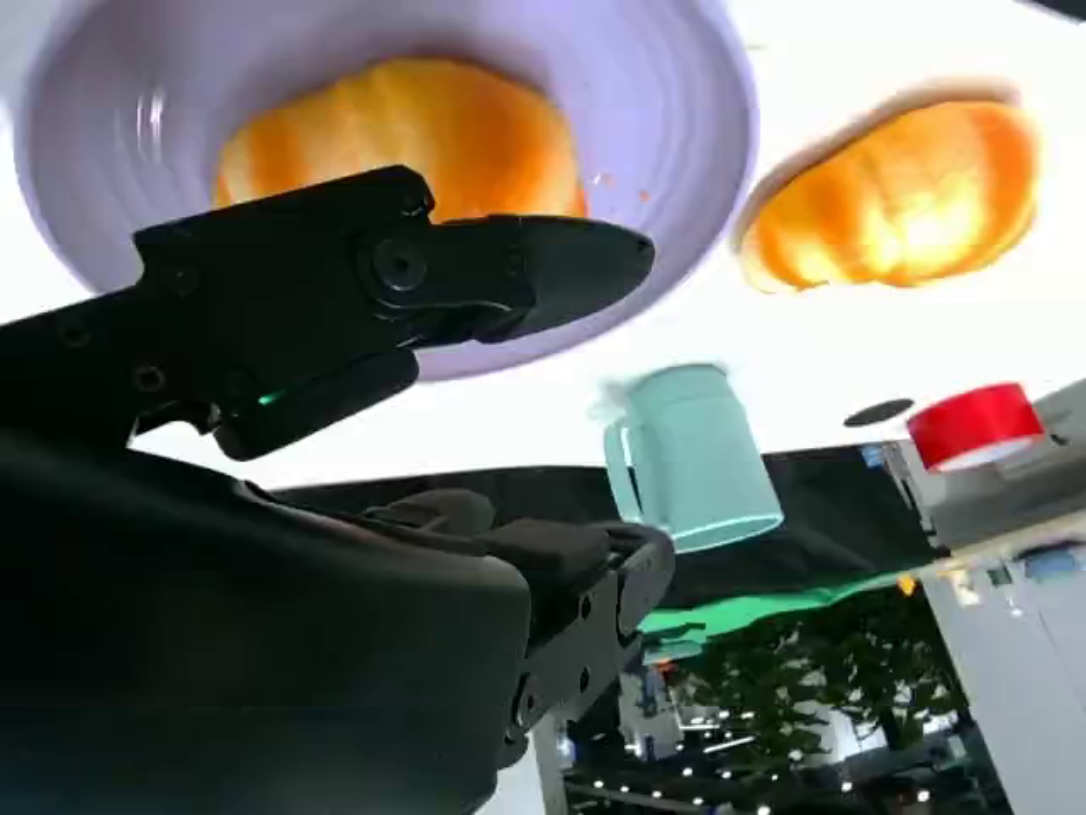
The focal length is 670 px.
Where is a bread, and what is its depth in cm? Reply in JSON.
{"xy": [487, 143], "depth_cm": 15.7}
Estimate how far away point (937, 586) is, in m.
2.216
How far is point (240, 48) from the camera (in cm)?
15.8
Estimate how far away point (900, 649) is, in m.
3.797
